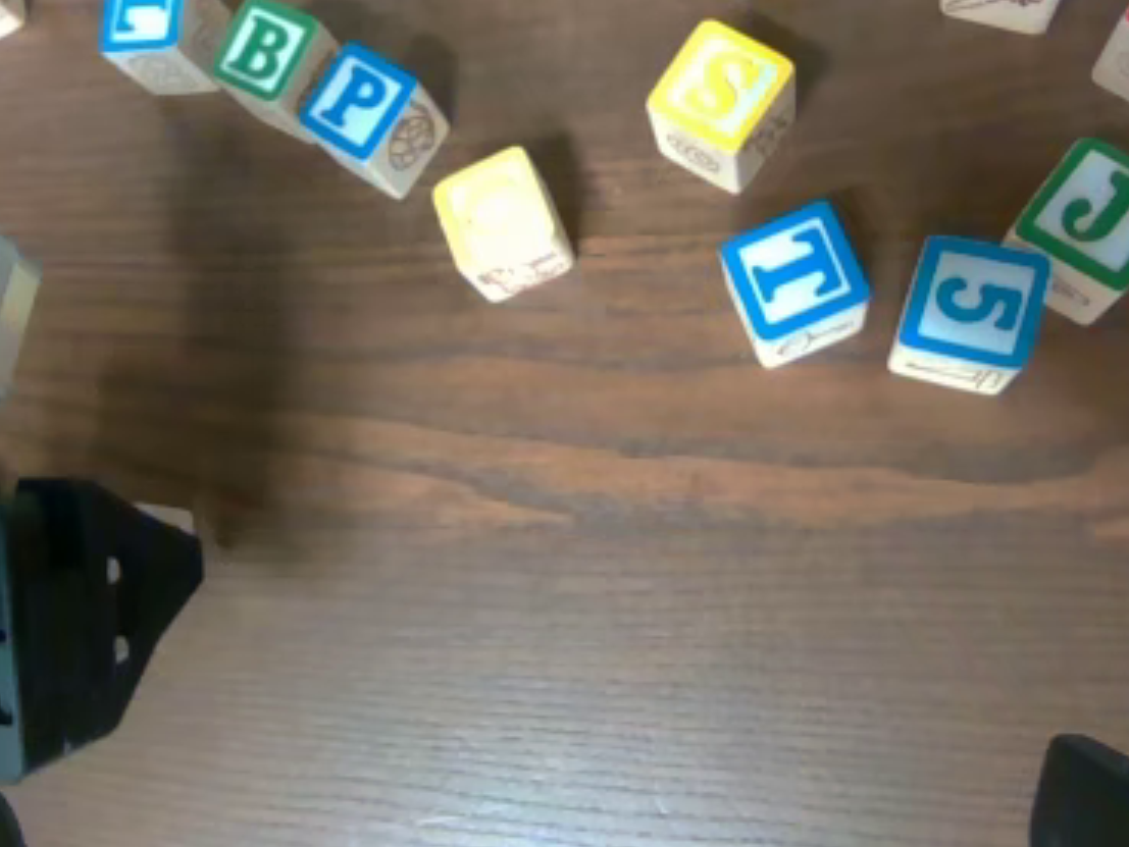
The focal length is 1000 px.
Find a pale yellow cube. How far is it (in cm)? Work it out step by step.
Pixel: (506, 218)
Edge pixels: (475, 164), (527, 288)
Apparent size = sqrt((527 - 475)^2 + (288 - 164)^2) = 134 px
Physical size ≈ 3.9 cm
Distance = focal length * physical size / apparent size = 1000 * 3.9 / 134 = 29.1 cm
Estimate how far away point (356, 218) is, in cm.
32.9
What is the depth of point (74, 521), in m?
0.235
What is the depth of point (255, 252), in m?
0.339
